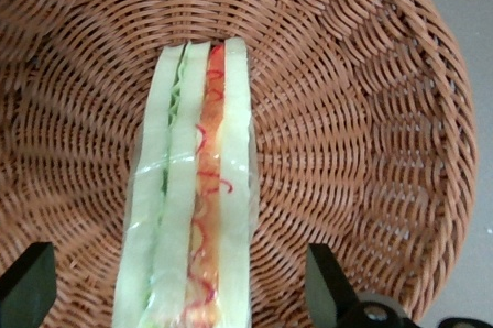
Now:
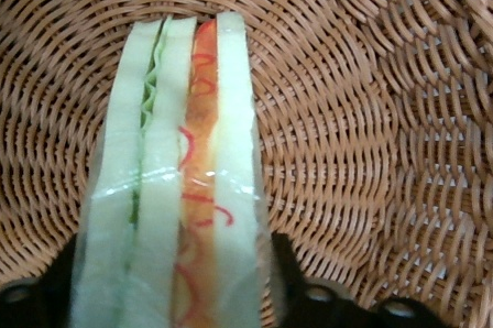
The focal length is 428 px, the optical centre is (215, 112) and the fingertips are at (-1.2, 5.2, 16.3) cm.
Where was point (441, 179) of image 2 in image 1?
[404, 162]
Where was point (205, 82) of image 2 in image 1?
[215, 91]
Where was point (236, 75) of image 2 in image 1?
[238, 86]
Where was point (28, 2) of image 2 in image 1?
[78, 33]
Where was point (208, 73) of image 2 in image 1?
[218, 85]
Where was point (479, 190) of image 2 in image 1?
[430, 169]
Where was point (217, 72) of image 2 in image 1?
[224, 84]
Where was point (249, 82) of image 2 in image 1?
[248, 91]
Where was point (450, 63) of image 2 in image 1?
[405, 71]
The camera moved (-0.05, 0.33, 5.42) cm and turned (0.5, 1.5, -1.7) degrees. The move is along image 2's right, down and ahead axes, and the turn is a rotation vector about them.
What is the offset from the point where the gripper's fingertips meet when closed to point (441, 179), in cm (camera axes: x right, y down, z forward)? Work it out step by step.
Match in image 1: (404, 162)
Lens distortion: small
With the camera's turn undone = (404, 162) rotated by (-0.5, -1.5, 1.7) degrees = (389, 171)
Shift in x = 389 − 441 = -52 px
Pixels from centre = 389 − 215 = 174 px
Depth = (focal length × move right − pixels from centre × move ahead) ÷ shift = (428 × (-0.05) − 174 × 5.42) ÷ (-52) = (-21.4 − 943.08) ÷ (-52) = -964.48 ÷ (-52) = 18.5 cm
Right of the camera = (x − centre x) × depth ÷ focal length = (441 − 215) × 18.5 ÷ 428 = 9.8 cm
Down from the camera = (y − centre y) × depth ÷ focal length = (179 − 112) × 18.5 ÷ 428 = 2.9 cm
Offset = (right, down, depth) − fingertips = (9.8, 2.9, 18.5) − (-1.2, 5.2, 16.3) = (11.0, -2.3, 2.2) cm
Would the fingertips close on that exact spot? no
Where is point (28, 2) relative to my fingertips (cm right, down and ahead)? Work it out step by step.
Match in image 1: (78, 33)
Lens distortion: small
With the camera's turn undone = (78, 33) rotated by (-0.5, -1.5, 1.7) degrees = (68, 32)
Shift in x = 68 − 28 = 40 px
Pixels from centre = 68 − 215 = -147 px
Depth = (focal length × move right − pixels from centre × move ahead) ÷ shift = (428 × (-0.05) − (-147) × 5.42) ÷ 40 = (-21.4 − (-796.74)) ÷ 40 = 775.34 ÷ 40 = 19.4 cm
Right of the camera = (x − centre x) × depth ÷ focal length = (28 − 215) × 19.4 ÷ 428 = -8.5 cm
Down from the camera = (y − centre y) × depth ÷ focal length = (2 − 112) × 19.4 ÷ 428 = -5.0 cm
Offset = (right, down, depth) − fingertips = (-8.5, -5.0, 19.4) − (-1.2, 5.2, 16.3) = (-7.3, -10.2, 3.1) cm
Would the fingertips close on that exact spot? no
